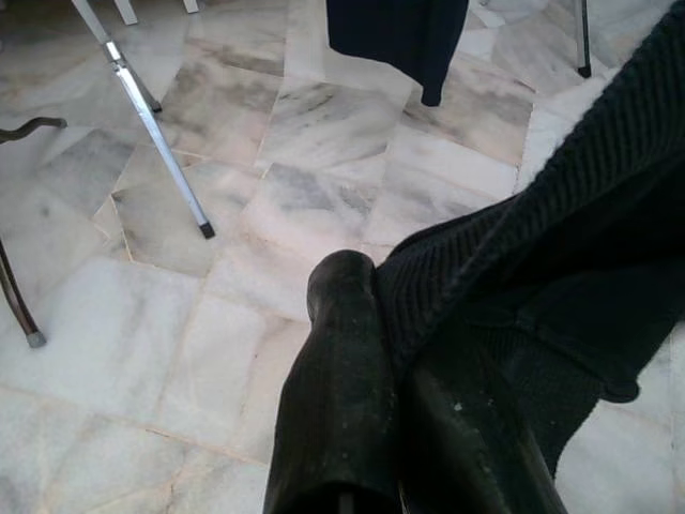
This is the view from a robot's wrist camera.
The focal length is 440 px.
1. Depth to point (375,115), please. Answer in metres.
Roughly 1.092 m.
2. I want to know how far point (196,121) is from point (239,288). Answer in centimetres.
Roughly 50.1 cm.
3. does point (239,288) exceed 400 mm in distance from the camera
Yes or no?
Yes.
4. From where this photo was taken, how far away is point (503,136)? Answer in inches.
Roughly 41.2 in.
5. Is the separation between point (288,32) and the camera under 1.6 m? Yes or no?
Yes.
